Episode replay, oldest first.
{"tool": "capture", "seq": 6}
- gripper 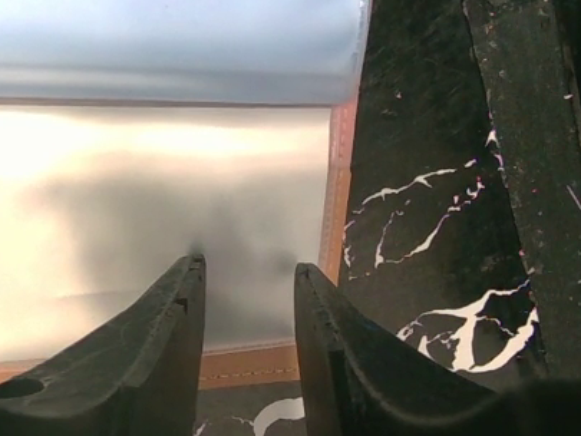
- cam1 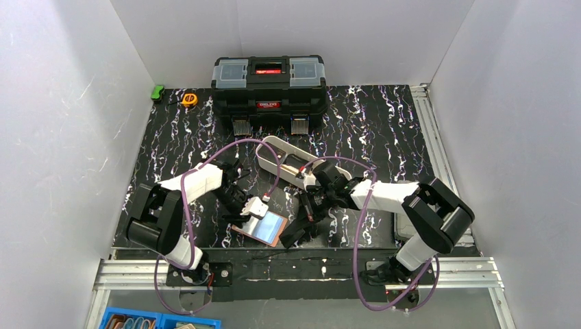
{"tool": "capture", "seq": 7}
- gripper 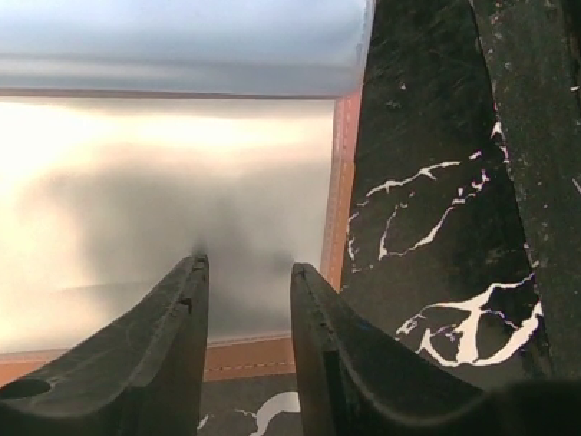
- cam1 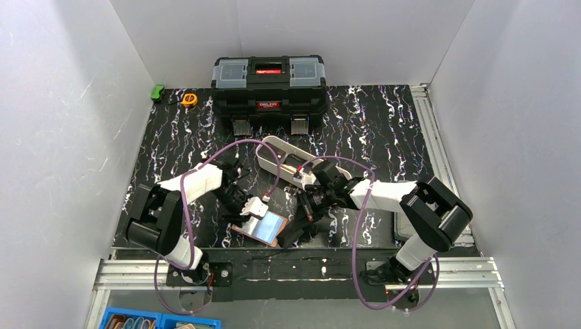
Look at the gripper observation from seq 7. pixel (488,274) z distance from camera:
17.6 cm
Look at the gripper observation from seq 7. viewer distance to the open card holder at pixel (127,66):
12.3 cm
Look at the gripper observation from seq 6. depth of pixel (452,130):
15.9 cm
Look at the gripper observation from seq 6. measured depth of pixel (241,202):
14.5 cm
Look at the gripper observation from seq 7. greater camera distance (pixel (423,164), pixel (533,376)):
Pixel (533,376)
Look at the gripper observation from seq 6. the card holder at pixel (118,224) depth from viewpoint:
13.9 cm
